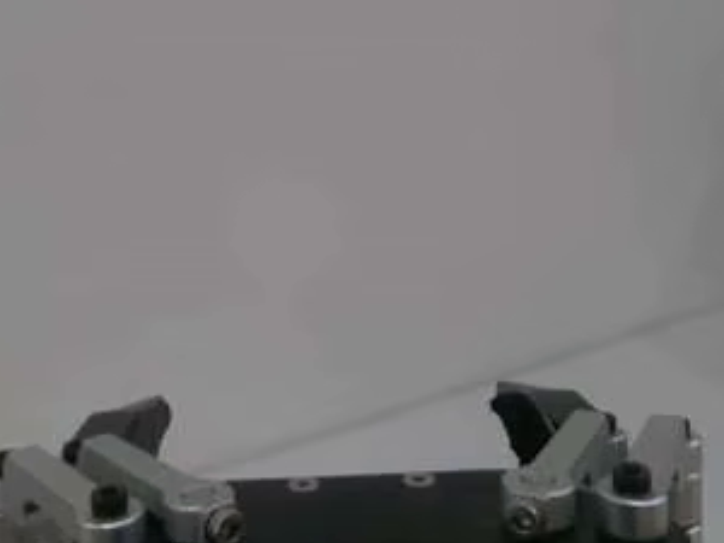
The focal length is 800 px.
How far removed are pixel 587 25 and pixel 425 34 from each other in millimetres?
113

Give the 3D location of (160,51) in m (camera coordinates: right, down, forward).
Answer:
(-0.140, -0.152, 0.533)

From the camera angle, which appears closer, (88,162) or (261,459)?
(88,162)

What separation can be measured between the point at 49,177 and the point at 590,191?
38.8 cm

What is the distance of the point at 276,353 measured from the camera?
598mm

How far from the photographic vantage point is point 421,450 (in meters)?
0.549

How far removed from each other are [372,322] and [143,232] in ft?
0.593

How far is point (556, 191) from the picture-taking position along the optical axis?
1.928ft

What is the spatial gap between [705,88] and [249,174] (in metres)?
0.330

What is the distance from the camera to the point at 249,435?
615 mm

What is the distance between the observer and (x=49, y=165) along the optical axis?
542 mm

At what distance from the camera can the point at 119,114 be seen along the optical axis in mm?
540

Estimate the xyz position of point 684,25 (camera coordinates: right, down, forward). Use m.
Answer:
(0.224, -0.172, 0.566)

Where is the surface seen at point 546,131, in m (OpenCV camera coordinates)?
(0.130, -0.100, 0.575)

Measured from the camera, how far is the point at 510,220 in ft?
1.934

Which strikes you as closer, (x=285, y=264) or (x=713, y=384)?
(x=713, y=384)

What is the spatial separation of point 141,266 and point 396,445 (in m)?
0.222

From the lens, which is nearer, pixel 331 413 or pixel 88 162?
pixel 88 162

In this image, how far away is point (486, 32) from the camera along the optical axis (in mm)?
553

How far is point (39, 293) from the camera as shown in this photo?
0.564 m

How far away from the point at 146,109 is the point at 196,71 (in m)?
0.045
